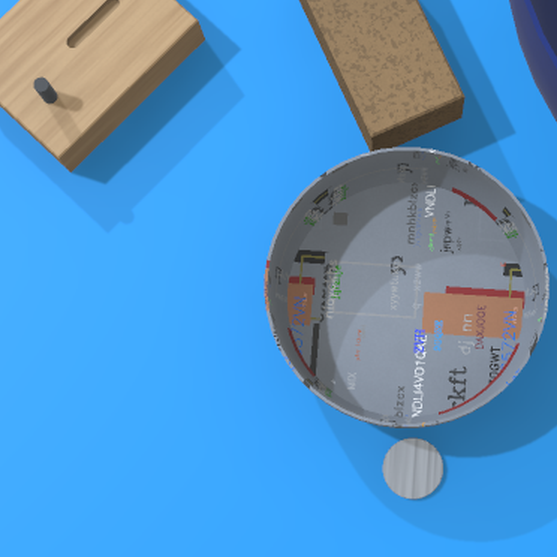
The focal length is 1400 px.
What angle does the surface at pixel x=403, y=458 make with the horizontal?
0 degrees.

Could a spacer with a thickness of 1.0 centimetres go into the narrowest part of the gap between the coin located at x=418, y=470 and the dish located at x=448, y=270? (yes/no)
No.

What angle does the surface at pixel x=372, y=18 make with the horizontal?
0 degrees.

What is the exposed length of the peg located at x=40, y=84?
1.2 centimetres.

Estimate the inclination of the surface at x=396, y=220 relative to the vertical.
90 degrees.

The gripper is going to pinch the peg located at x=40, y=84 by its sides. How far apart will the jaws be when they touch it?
0.5 centimetres.

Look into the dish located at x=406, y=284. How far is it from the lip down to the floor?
2.4 centimetres.

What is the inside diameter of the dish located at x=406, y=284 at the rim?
8.8 centimetres.

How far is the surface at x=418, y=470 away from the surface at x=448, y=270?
6.7 centimetres.

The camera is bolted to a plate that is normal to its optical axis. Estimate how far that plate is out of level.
12 degrees.

